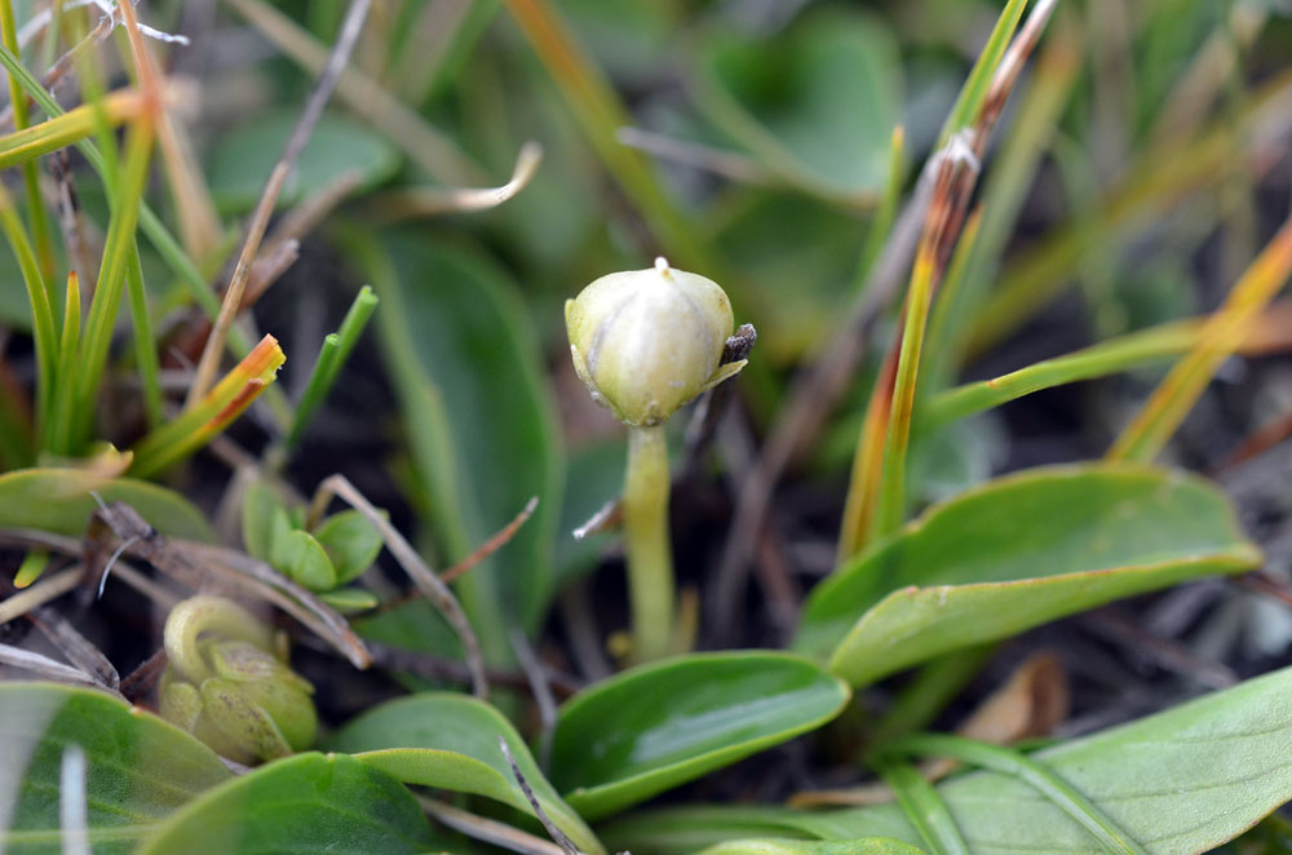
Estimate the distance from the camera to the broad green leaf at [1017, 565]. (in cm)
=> Approx. 8.1 centimeters
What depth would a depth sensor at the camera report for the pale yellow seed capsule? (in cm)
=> Approx. 6.2 centimeters
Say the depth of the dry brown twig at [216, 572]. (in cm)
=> Approx. 7.3 centimeters
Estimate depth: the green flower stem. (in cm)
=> Approx. 7.7 centimeters
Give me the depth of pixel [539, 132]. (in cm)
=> Approx. 10.8 centimeters
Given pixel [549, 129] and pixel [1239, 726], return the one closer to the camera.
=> Pixel [1239, 726]
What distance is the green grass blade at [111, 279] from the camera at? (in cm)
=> Approx. 6.7 centimeters
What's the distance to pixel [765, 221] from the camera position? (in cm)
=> Approx. 10.3 centimeters
